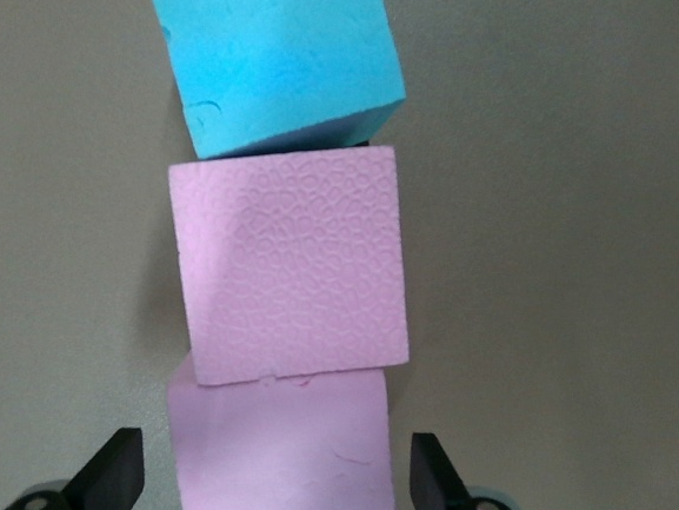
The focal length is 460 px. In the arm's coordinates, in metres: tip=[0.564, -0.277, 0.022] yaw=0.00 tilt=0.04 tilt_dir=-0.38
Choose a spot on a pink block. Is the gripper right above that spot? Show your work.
Pink block: at (279, 471)
Going straight down, the gripper lands at: (277, 455)
Offset right in the picture ≈ 0.002 m
Offset up in the picture ≈ 0.011 m, ignoring height (the point only appears below the landing spot because of the viewpoint)
Picture right, in the arm's axes = (cos(yaw), sin(yaw)) = (cos(0.00), sin(0.00)) = (1.000, 0.000)
Picture up, in the arm's axes = (-sin(yaw), cos(yaw)) = (0.000, 1.000)
Move = offset right × picture right + offset up × picture up = 0.002 × (1.000, 0.000) + 0.011 × (0.000, 1.000) = (0.002, 0.011) m
New position = tip + move = (0.564, -0.277) + (0.002, 0.011) = (0.566, -0.266) m
Length of the move = √(0.002² + 0.011²) = 0.011 m
Lined up (within 0.02 m)? 0.011 < 0.02, so yes
